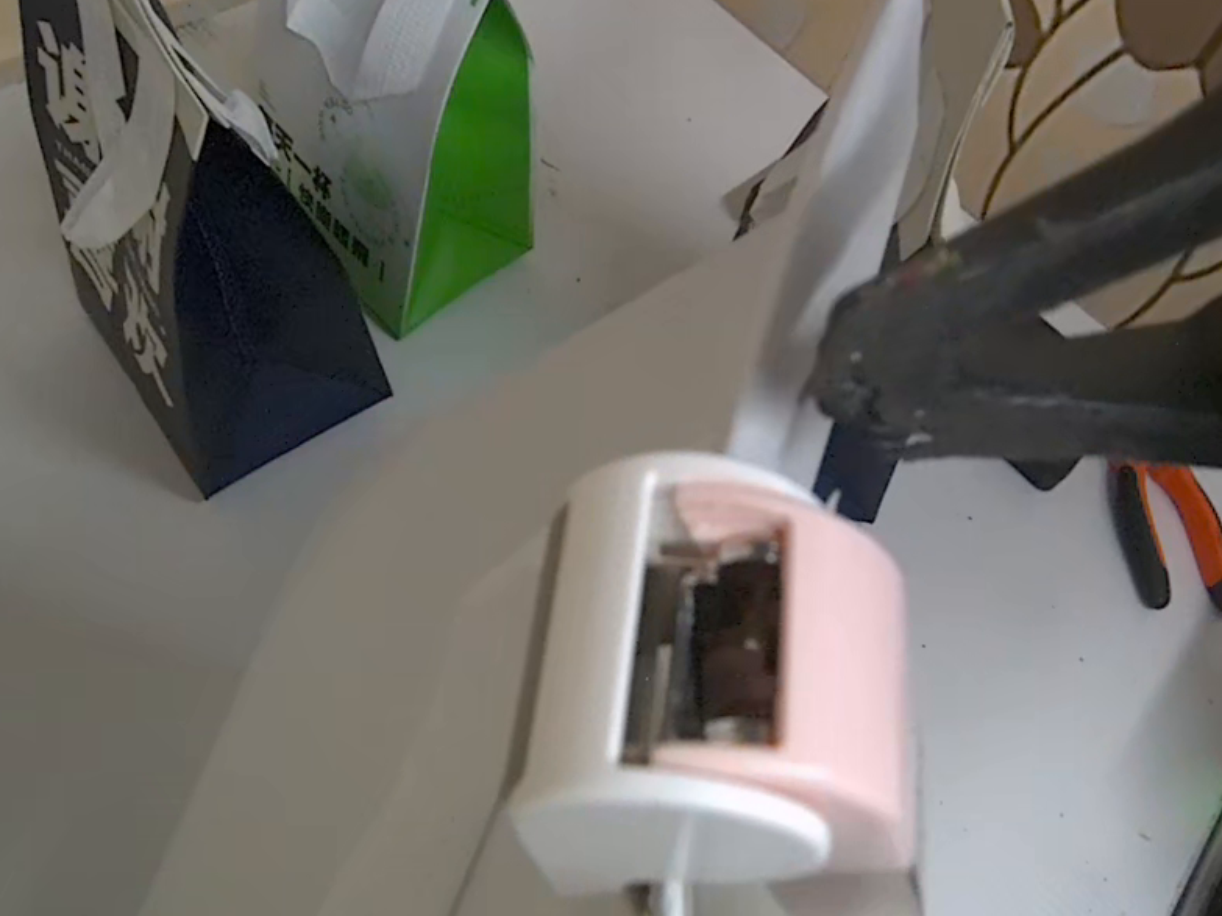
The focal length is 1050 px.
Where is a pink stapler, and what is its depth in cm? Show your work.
Position in the image: (721, 734)
Opposite edges: (536, 665), (906, 697)
Span in the image = √((906 - 536)² + (697 - 665)²) = 371 px
True span ≈ 4.0 cm
Depth = focal length × true span / span in the image = 1050 × 4.0 / 371 = 11.3 cm
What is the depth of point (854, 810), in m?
0.106
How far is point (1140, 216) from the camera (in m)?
0.111
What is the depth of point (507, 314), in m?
0.563
